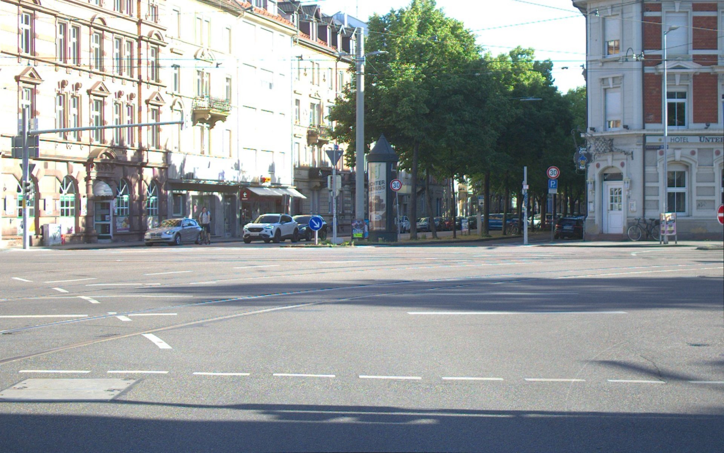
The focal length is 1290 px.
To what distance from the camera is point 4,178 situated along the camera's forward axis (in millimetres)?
58969

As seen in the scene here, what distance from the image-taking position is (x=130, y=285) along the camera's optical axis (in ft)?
74.3

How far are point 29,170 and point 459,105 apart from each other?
22628mm

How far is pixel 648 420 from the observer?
9.10 meters

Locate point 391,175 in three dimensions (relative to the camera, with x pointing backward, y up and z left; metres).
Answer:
(-65.08, 2.32, -1.63)

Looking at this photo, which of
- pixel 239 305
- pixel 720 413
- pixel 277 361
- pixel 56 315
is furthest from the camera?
pixel 239 305

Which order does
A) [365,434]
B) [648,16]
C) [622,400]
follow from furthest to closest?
[648,16] > [622,400] > [365,434]

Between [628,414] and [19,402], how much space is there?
14.5ft

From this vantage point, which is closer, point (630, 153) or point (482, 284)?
point (482, 284)

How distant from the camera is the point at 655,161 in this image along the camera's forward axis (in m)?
57.5

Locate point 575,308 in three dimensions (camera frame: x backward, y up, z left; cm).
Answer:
(-1790, -119, -299)

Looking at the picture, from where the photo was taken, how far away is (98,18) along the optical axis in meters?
67.3

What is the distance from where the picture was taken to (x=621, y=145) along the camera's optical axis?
58.7 metres

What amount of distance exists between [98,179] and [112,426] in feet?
199

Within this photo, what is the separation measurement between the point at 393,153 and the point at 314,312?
158ft

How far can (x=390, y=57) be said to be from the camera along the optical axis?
6961cm

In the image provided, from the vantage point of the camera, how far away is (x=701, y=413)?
946cm

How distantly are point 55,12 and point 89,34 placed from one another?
13.4ft

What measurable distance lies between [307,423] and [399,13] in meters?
63.3

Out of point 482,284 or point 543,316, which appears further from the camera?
point 482,284

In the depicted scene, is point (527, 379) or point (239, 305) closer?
point (527, 379)

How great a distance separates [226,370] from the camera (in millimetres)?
11164

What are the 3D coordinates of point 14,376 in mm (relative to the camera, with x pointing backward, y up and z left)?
(-10673, -1266, 2852)
